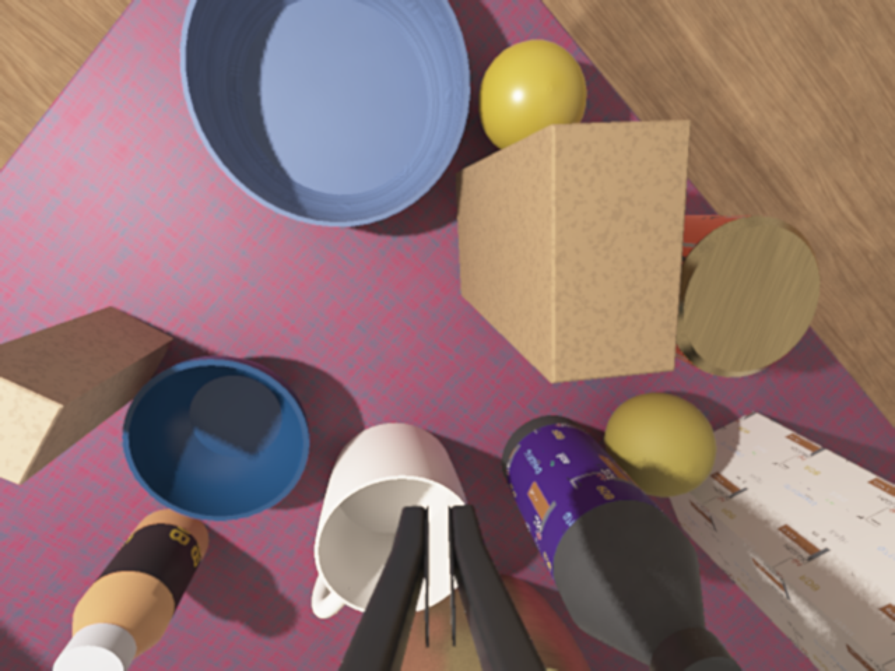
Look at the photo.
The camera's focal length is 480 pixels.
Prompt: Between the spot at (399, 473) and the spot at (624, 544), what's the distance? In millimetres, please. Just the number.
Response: 114

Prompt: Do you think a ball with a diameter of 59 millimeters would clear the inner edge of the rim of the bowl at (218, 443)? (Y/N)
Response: Y

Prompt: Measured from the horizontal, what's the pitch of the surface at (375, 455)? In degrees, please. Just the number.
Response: 88

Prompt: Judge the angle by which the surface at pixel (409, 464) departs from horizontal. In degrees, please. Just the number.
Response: 89

